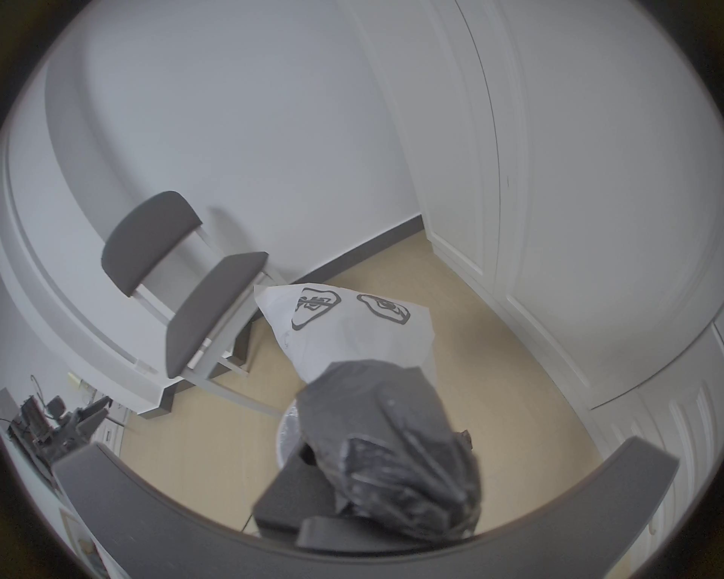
Q1. Not the pixel distance, the real one: how far is the point at (312, 176) from the point at (312, 155)?
A1. 3 inches.

Q2. Not the pixel distance, the real one: how far is the point at (228, 172) from the point at (382, 253)?
A2. 32 inches.

Q3. Not the pixel distance, the real one: how far is the point at (465, 354) from the point at (513, 400)?
A3. 7 inches.

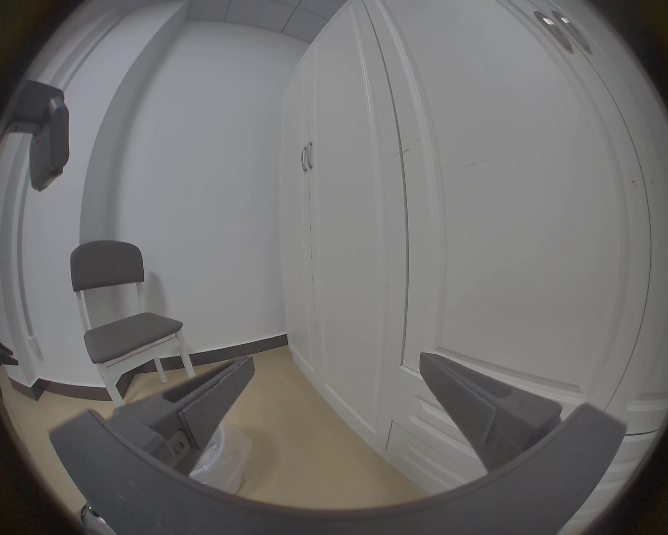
Q4. Not the pixel distance, the real one: how far is the point at (226, 320) from the point at (337, 328)?
A4. 33 inches.

Q5. Not the pixel distance, the real one: how far is the point at (403, 400) from the point at (235, 162)?
A5. 55 inches.

Q6. Not the pixel distance, the real one: how far is the point at (288, 327) from the point at (293, 118)?
A6. 44 inches.

